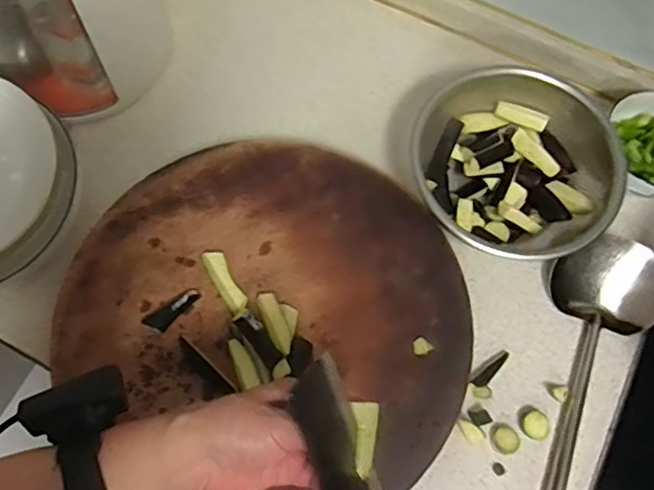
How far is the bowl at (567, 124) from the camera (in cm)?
61.5
